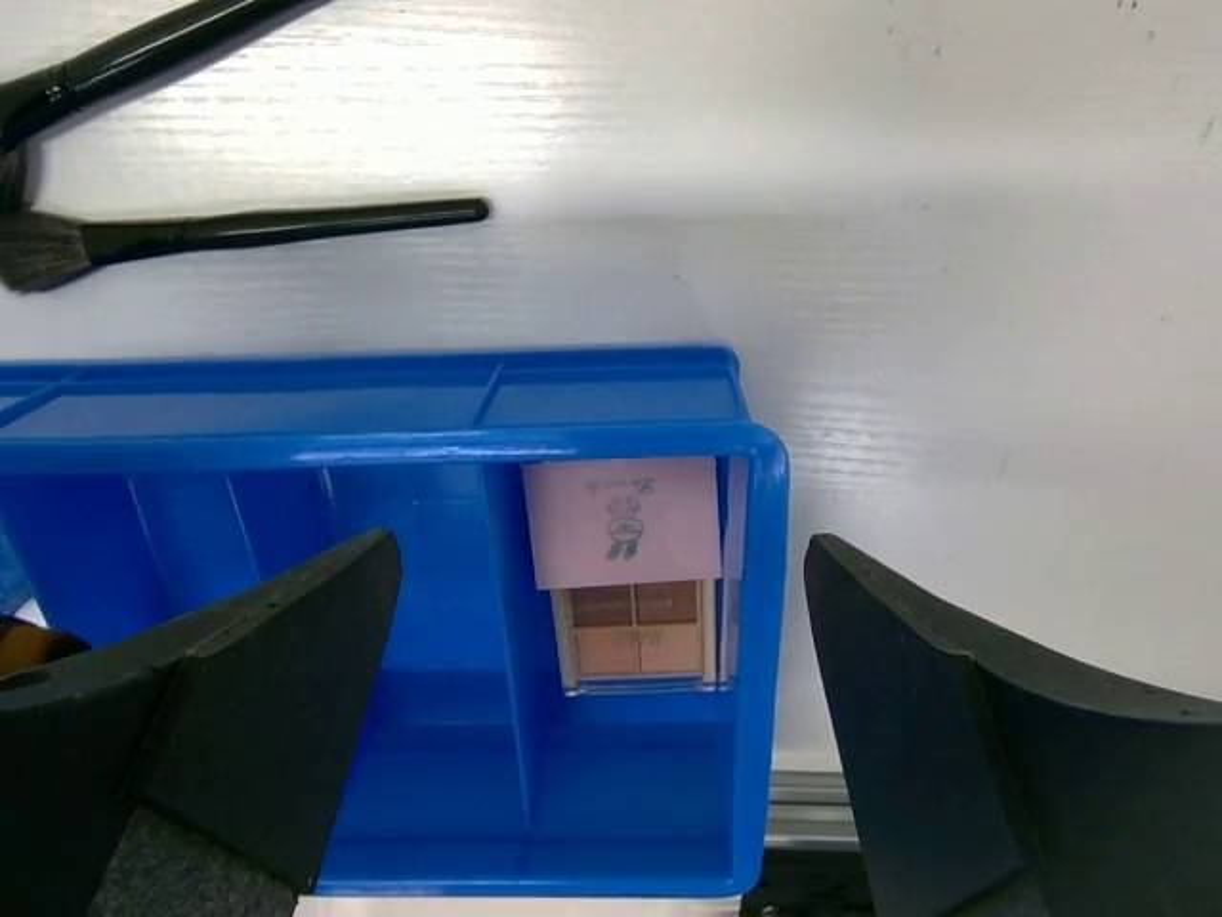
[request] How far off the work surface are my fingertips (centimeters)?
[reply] The tips are 14.2 cm up.
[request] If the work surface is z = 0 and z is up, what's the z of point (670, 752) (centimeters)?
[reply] It's 2.5 cm up.
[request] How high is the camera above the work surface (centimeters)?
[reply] The camera is at 26.8 cm.
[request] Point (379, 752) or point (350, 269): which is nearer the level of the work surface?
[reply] It's point (350, 269).
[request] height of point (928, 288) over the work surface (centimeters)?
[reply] Its height is 0.0 cm.
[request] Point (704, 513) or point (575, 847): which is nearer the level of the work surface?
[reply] It's point (704, 513).
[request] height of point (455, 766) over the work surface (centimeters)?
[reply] It's 3.0 cm up.
